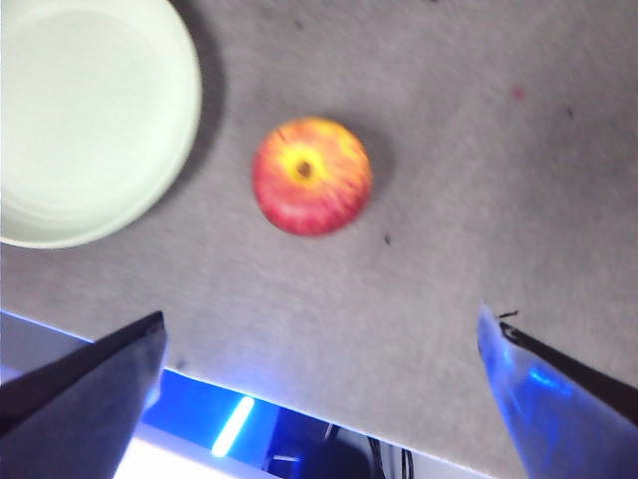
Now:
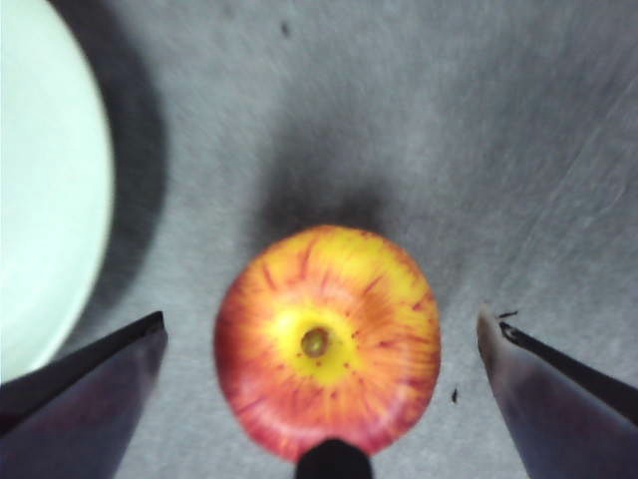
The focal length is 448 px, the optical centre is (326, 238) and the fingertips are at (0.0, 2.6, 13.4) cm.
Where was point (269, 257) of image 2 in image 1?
[282, 127]
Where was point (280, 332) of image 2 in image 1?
[286, 161]
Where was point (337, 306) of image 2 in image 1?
[315, 149]
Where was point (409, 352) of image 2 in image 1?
[349, 169]
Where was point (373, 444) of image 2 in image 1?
[331, 217]
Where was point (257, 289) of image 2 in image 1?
[276, 141]
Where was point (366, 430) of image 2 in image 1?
[327, 208]
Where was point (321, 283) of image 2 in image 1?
[307, 138]
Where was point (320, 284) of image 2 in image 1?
[307, 139]
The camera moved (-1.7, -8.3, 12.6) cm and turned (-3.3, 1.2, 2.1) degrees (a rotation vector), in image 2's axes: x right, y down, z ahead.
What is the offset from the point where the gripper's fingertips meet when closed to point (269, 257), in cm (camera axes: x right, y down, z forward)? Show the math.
Same point in image 1: (282, 127)
Lens distortion: small
With the camera's turn undone = (282, 127) rotated by (3.3, -1.2, -2.1) degrees = (267, 101)
Shift in y = 101 − 257 = -156 px
Pixels from centre = 101 − 238 = -137 px
Depth = (focal length × move down − pixels from centre × move ahead) / shift = (448 × (-8.3) − (-137) × 12.6) / (-156) = (-3718.4 − (-1726.2)) / (-156) = -1992.2 / (-156) = 12.8 cm
Right of the camera = (x − centre x) × depth / focal length = (269 − 326) × 12.8 / 448 = -1.6 cm
Down from the camera = (y − centre y) × depth / focal length = (257 − 238) × 12.8 / 448 = 0.5 cm
From the fingertips = (right, down, depth) − fingertips = (-1.6, 0.5, 12.8) − (0.0, 2.6, 13.4) = (-1.6, -2.1, -0.6) cm
Between the fingers? no
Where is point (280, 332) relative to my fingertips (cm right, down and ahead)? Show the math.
Same point in image 1: (286, 161)
Lens distortion: small
With the camera's turn undone = (286, 161) rotated by (3.3, -1.2, -2.1) degrees = (273, 136)
Shift in y = 136 − 332 = -196 px
Pixels from centre = 136 − 238 = -102 px
Depth = (focal length × move down − pixels from centre × move ahead) / shift = (448 × (-8.3) − (-102) × 12.6) / (-196) = (-3718.4 − (-1285.2)) / (-196) = -2433.2 / (-196) = 12.4 cm
Right of the camera = (x − centre x) × depth / focal length = (280 − 326) × 12.4 / 448 = -1.3 cm
Down from the camera = (y − centre y) × depth / focal length = (332 − 238) × 12.4 / 448 = 2.6 cm
From the fingertips = (right, down, depth) − fingertips = (-1.3, 2.6, 12.4) − (0.0, 2.6, 13.4) = (-1.3, 0.0, -1.0) cm
Between the fingers? yes
